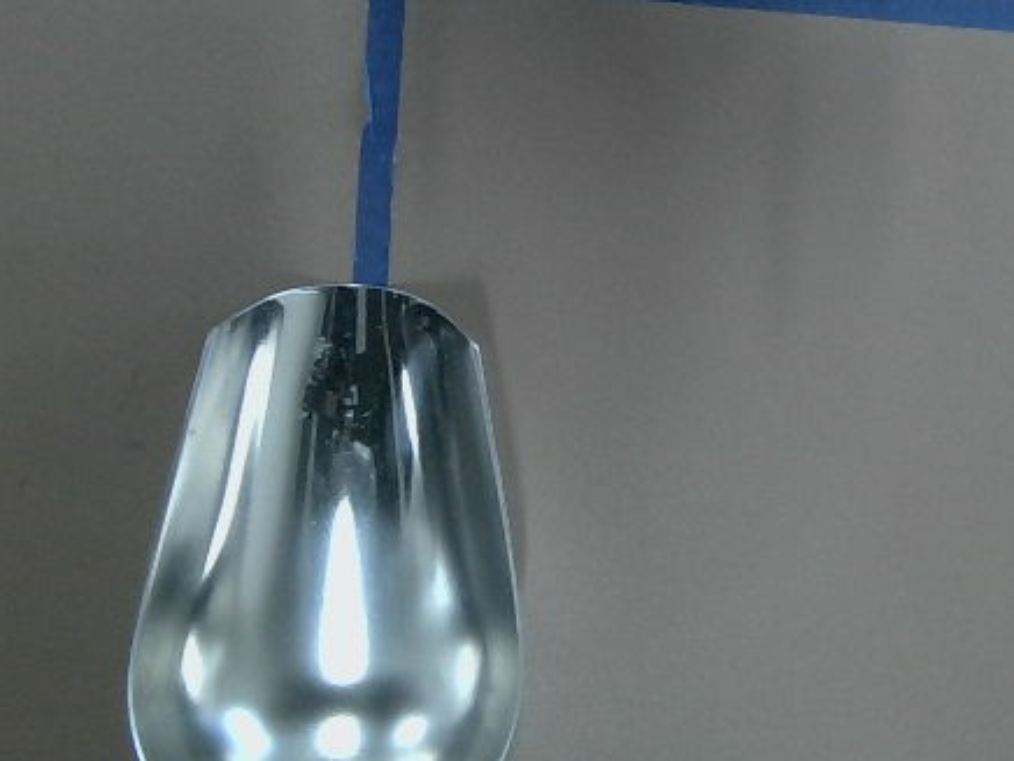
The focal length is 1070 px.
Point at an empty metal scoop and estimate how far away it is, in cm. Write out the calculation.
Location: (322, 592)
Endpoints: (147, 584), (515, 584)
Span in the image = 515 - 147 = 368 px
Actual span ~ 9.6 cm
Distance from the camera = focal length * actual span / span in the image = 1070 * 9.6 / 368 = 27.9 cm
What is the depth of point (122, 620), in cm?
30.5
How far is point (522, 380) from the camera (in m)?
0.31
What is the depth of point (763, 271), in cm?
30.9
